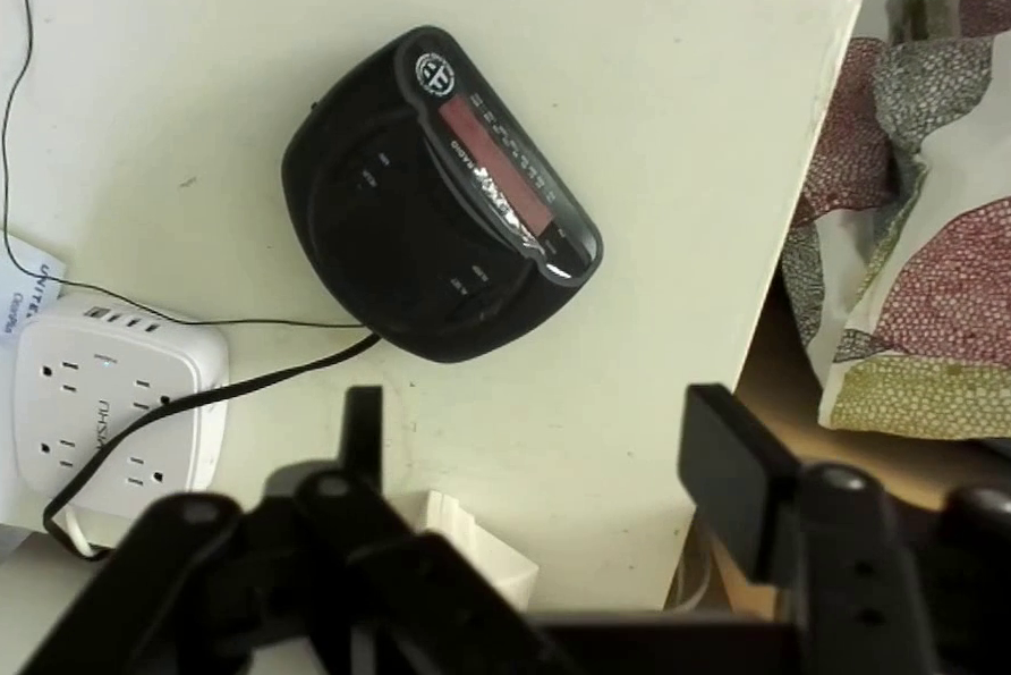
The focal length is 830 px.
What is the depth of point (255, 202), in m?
0.408
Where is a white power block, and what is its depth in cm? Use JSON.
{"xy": [108, 361], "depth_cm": 40.6}
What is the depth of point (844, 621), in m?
0.086
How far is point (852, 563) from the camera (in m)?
0.096
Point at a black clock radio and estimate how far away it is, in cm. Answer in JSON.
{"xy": [445, 228], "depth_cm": 34.4}
